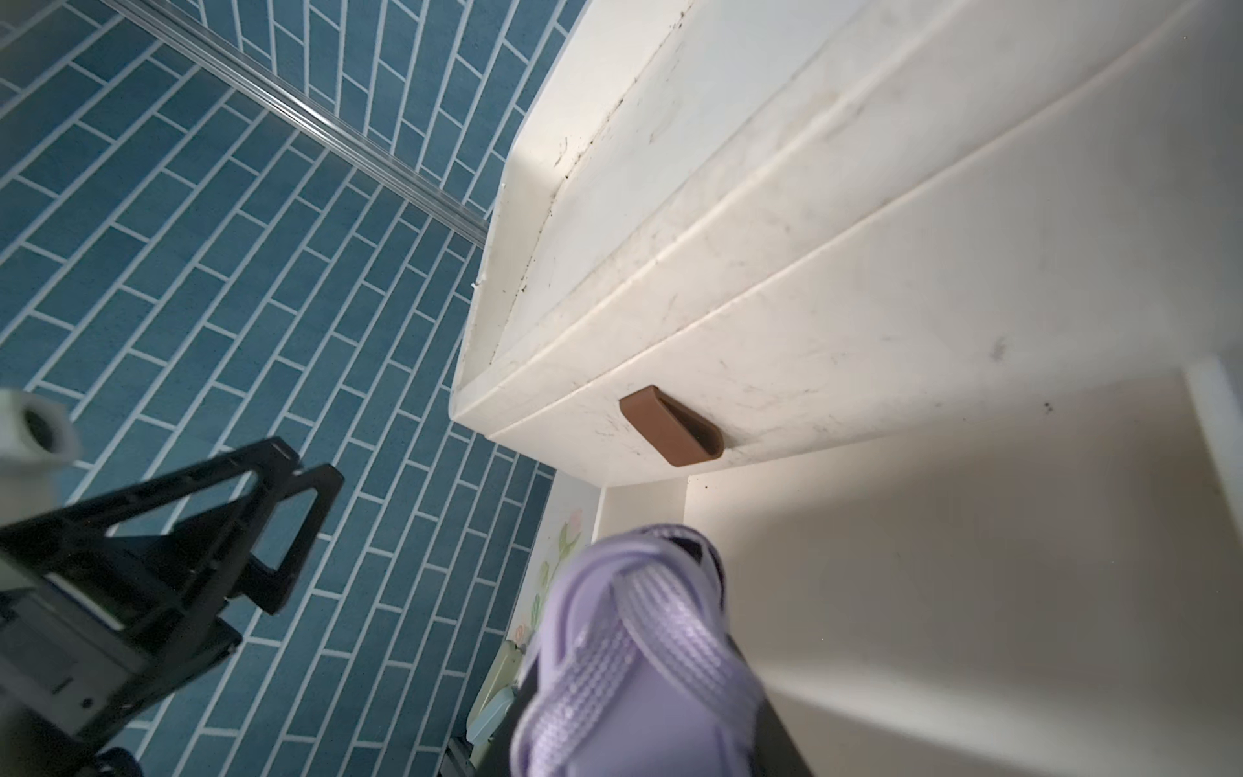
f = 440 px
Report the longest visible dimension of the lowest brown drawer handle.
A: 3.5 centimetres
B: 2.4 centimetres
A
3 centimetres of clearance, enough for the lowest brown drawer handle?
A: No
B: Yes
B
depth of the lowest brown drawer handle
A: 14.9 centimetres
B: 6.9 centimetres
A
